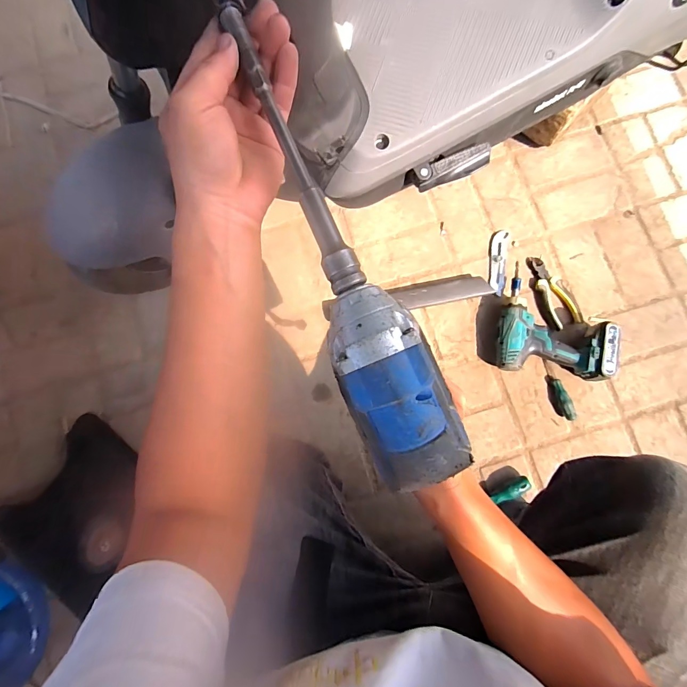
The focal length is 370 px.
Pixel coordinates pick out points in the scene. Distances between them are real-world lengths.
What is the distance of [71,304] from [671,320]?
122.7 cm

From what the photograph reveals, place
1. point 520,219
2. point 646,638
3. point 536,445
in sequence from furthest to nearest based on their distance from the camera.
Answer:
point 520,219 > point 536,445 > point 646,638

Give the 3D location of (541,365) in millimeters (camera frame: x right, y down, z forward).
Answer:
(397, 44, 750)

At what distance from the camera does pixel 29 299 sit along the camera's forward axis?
2.663 ft

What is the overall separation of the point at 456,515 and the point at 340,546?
156 mm

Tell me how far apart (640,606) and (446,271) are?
1.987 feet

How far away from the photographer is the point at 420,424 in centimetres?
21.0

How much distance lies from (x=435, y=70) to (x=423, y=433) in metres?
0.522

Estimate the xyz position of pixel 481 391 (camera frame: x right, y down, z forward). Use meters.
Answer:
(0.277, 0.097, 0.749)

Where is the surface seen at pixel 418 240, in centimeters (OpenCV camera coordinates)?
(16.0, -22.0, 80.1)

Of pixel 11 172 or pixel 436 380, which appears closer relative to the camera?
pixel 436 380

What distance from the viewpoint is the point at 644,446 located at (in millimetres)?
705

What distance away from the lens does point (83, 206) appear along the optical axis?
48.1cm

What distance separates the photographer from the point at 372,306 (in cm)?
22.3

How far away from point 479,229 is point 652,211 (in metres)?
0.361

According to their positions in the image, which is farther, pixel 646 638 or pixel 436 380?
pixel 646 638

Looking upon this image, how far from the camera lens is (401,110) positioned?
0.506m

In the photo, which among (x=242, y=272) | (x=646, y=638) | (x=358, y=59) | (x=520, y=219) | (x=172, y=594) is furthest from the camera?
(x=520, y=219)

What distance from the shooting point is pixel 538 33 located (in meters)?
0.497

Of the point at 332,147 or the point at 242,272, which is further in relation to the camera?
the point at 332,147

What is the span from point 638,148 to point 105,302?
1191 millimetres

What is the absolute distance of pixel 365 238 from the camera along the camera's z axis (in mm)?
825

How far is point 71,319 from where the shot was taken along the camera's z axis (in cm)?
80.1
